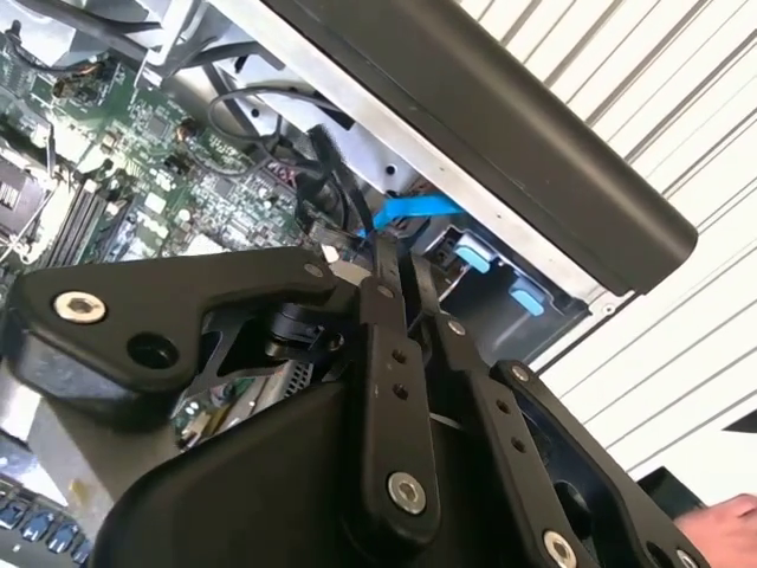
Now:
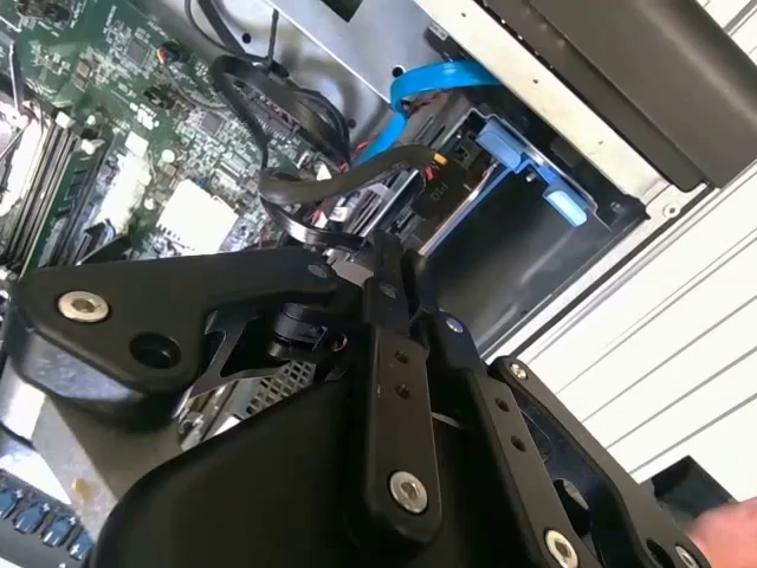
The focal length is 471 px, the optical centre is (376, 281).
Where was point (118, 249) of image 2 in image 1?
hidden
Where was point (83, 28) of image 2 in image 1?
[109, 106]
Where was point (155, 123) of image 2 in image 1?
[172, 186]
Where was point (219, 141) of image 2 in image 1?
[230, 201]
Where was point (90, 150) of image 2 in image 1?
[114, 211]
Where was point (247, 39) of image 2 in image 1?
[256, 114]
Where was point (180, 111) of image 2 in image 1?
[195, 176]
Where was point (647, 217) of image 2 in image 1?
[590, 313]
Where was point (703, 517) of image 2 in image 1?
[678, 519]
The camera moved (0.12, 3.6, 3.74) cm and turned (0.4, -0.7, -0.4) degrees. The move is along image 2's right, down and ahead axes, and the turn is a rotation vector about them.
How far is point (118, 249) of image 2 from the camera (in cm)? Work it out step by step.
In image 1: hidden, so can't triangulate
Estimated depth ≈ 32.7 cm
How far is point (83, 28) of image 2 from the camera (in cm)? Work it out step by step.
In image 1: (109, 106)
Lens distortion: small
With the camera's turn undone = (109, 106) rotated by (-0.4, 0.7, 0.4) degrees = (118, 109)
Shift in y = 109 - 28 = 81 px
Pixels from centre = 109 - 281 = -172 px
Depth = (focal length * move down - pixels from centre * move ahead) / shift = (471 * 3.6 - (-172) * 3.74) / 81 = (1695.6 - (-643.28)) / 81 = 2338.88 / 81 = 28.9 cm
